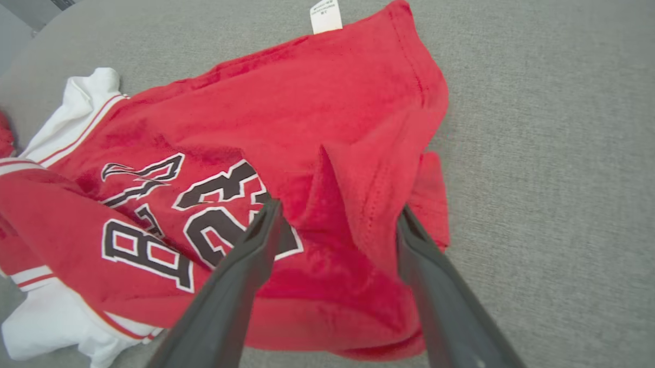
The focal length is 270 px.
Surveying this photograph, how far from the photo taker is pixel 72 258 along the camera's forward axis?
161mm

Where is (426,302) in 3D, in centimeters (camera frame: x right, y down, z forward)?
(2.7, 3.2, 7.1)

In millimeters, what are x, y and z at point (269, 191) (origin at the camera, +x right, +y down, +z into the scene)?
(-38, 5, 175)

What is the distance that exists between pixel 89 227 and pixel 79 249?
1.4 centimetres

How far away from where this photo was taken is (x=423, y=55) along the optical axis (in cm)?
20.1

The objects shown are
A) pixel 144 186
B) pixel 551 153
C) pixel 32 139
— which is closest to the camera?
pixel 551 153

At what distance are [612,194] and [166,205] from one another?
0.924 feet

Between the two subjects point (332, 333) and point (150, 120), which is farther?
point (150, 120)

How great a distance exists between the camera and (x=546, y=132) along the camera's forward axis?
6.88 inches

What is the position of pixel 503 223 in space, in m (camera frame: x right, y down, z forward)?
(0.105, 0.023, 0.158)

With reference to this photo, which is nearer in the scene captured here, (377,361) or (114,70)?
(377,361)

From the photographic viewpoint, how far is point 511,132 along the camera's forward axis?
17.8 cm

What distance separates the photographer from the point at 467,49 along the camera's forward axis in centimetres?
21.4

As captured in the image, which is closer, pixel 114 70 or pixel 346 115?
pixel 346 115

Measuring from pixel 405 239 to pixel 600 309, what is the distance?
0.450 ft

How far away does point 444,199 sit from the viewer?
15.7 cm

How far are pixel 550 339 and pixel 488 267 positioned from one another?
0.045 metres

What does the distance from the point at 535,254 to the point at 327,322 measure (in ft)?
0.400

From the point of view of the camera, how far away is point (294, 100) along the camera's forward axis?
0.688 feet

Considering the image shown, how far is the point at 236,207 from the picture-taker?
0.178 m

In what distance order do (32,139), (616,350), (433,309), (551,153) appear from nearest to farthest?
(433,309)
(616,350)
(551,153)
(32,139)

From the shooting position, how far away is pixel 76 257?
16.1 cm

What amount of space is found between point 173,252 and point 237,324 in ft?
0.400
